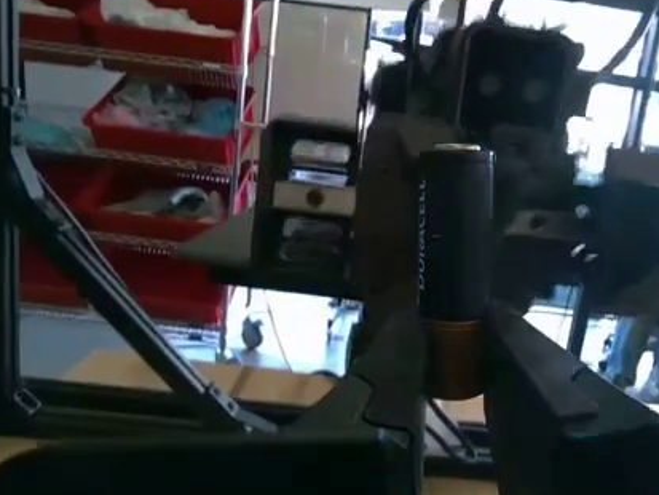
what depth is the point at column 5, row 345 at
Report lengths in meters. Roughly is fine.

I'd say 0.50 m.

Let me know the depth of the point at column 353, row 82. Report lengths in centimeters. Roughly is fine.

275 cm or so.

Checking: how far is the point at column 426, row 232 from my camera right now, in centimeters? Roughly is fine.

It's about 10 cm away.

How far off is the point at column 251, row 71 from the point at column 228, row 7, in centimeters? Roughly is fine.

The distance is about 27 cm.

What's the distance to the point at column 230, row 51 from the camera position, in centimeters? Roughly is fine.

Close to 204 cm.

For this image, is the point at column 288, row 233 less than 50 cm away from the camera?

Yes.

